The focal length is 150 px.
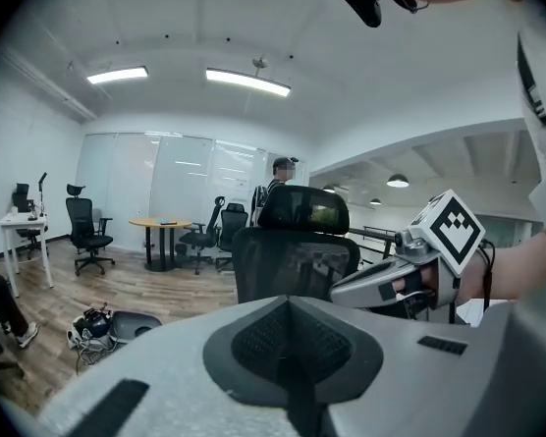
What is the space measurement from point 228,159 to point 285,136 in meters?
1.424

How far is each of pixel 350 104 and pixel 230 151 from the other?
2611mm

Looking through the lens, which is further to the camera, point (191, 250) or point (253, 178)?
point (253, 178)

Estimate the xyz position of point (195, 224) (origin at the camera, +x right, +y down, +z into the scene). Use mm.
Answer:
(-1491, 107, 2734)

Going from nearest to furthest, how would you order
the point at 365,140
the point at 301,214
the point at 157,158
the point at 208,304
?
the point at 301,214 < the point at 208,304 < the point at 365,140 < the point at 157,158

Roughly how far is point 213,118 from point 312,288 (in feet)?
11.862

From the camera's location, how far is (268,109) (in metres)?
3.055

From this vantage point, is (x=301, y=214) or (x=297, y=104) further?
(x=297, y=104)

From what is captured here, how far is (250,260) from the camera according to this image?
1.763 feet

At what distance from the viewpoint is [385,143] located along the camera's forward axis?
1.575m

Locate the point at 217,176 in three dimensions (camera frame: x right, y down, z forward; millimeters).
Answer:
(-1142, -865, 2936)

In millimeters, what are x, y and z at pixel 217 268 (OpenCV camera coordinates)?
(-998, 884, 2510)

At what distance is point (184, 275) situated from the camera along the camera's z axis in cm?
207.7

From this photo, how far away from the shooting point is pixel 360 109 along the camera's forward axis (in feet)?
6.611

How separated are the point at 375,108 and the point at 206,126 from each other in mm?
3176

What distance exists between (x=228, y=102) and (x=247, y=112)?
498mm

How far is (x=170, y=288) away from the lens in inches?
65.19

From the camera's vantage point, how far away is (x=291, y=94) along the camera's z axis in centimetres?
270.8

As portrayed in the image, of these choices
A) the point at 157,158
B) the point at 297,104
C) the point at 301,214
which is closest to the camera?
the point at 301,214

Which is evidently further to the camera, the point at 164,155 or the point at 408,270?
the point at 164,155

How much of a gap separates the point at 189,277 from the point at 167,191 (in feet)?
5.810

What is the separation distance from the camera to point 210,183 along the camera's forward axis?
2907 millimetres

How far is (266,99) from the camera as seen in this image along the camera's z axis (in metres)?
2.969
